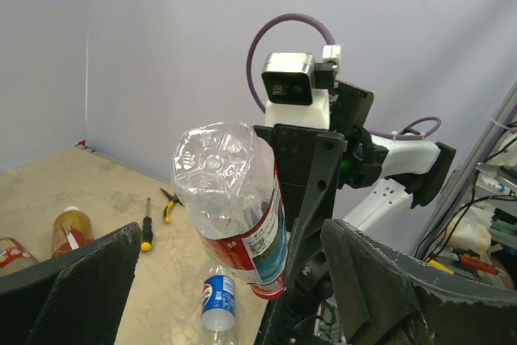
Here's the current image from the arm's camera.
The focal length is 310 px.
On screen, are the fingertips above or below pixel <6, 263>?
above
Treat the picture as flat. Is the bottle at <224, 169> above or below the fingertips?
above
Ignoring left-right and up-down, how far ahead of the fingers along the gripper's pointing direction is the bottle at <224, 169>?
15mm
